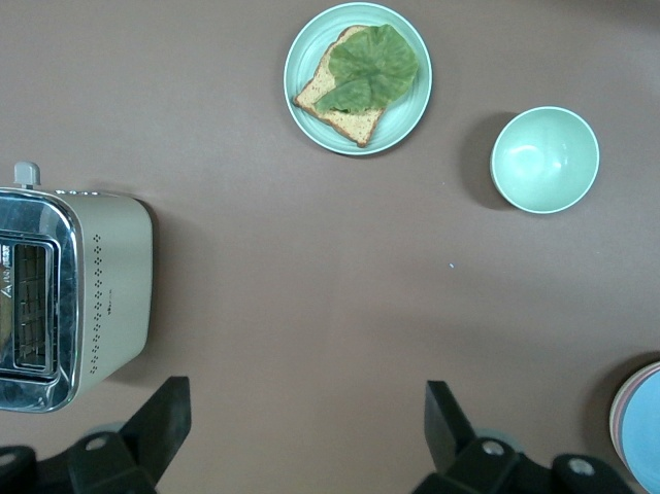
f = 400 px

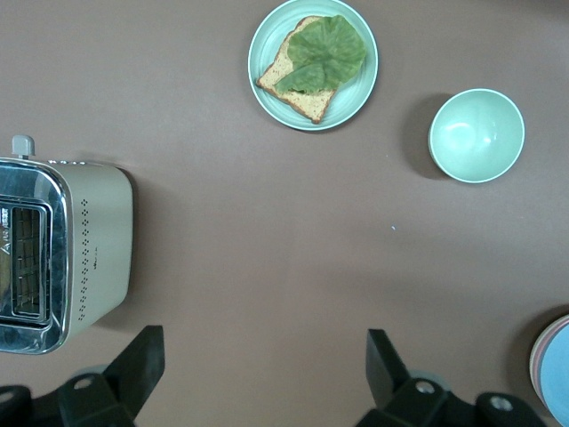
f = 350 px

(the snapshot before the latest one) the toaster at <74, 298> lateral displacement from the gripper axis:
Left by 27.1 centimeters.
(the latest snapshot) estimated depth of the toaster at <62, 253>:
42.5 centimeters.
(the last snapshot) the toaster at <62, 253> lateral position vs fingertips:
Left by 26.9 centimeters.
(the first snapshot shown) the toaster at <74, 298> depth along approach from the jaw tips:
26.6 centimeters.
